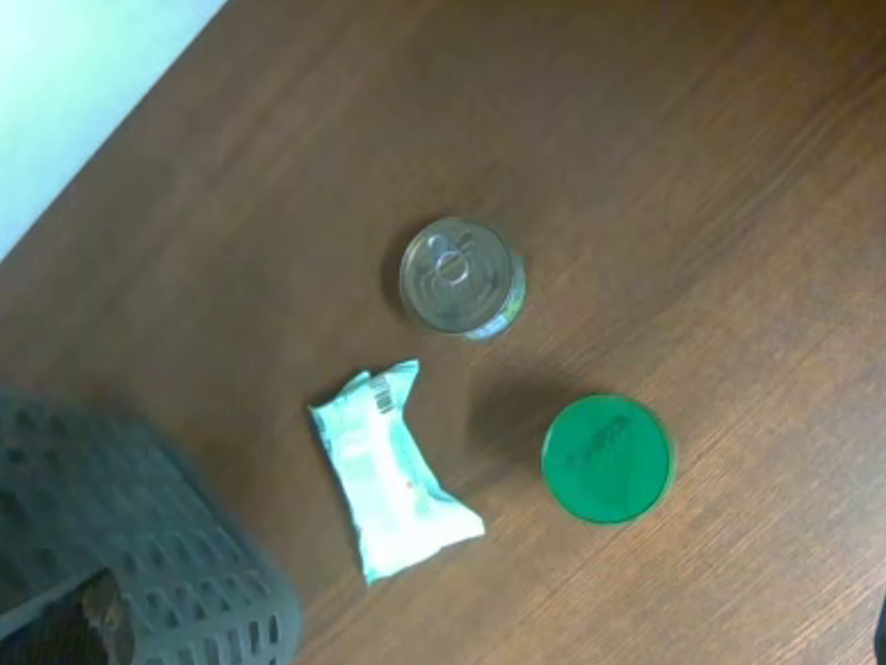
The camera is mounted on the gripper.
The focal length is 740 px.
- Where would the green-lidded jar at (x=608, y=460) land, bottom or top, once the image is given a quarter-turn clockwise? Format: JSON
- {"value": "bottom"}
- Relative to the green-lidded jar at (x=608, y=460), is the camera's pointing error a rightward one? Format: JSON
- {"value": "no"}
